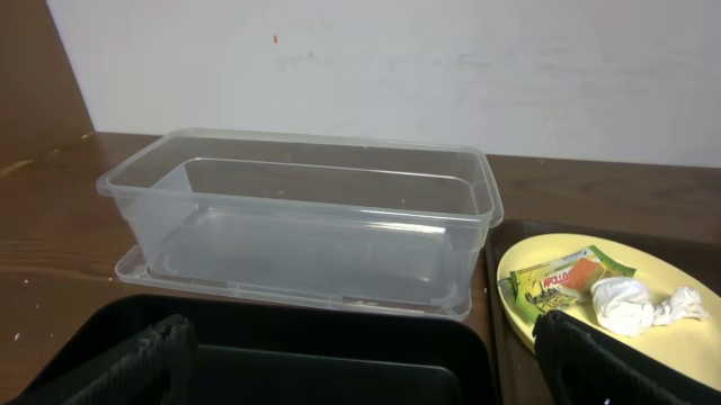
Give me the fingertip distance to the black tray at (284, 354). In mm, please. Digits only.
Answer: 205
what's the forward distance to the plate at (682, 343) from the fingertips along the gripper's pointing direction
In mm, please. Digits only.
Answer: 139
The plate: lateral and vertical shift needed to align the TCP? In mm, please. Digits only. Count right and down as positive.
Answer: (254, 155)
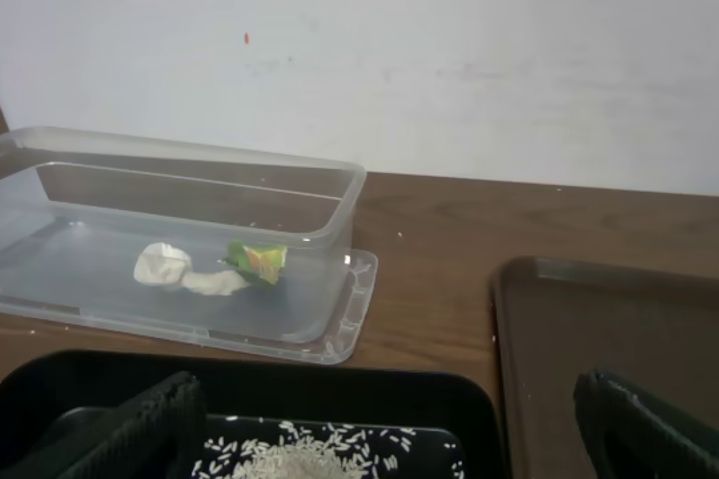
Give me the fingertip distance to the brown serving tray at (702, 338). In mm, please. Digits only.
Answer: 372
what's the forward distance to the black tray at (63, 387) from the fingertips along the gripper's pointing direction
In mm, please. Digits only.
Answer: 121
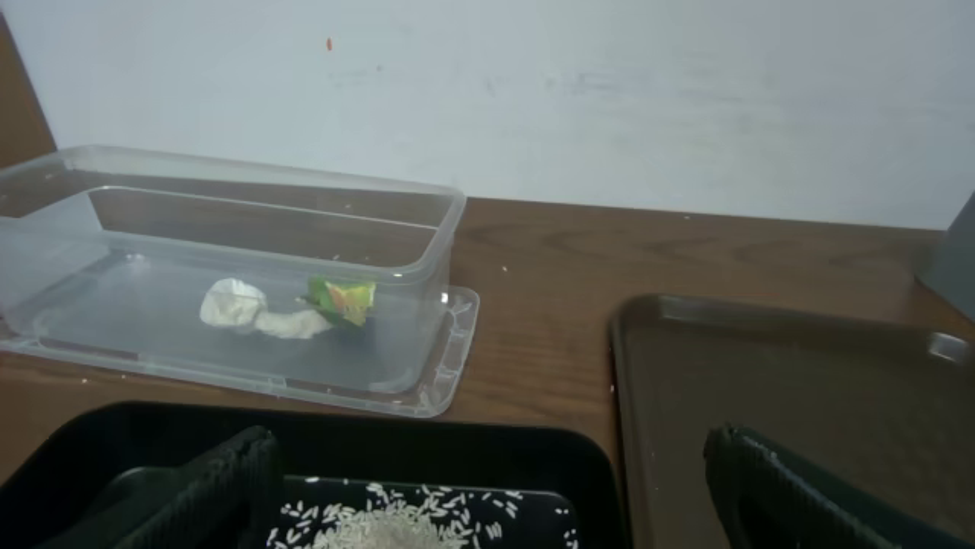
Give me the fingertip distance to the black tray at (130, 439). In mm, please. Digits only.
Answer: 257
what's the forward distance to the brown serving tray at (850, 388) from the fingertips along the gripper's pointing direction
In mm, please. Digits only.
Answer: 213
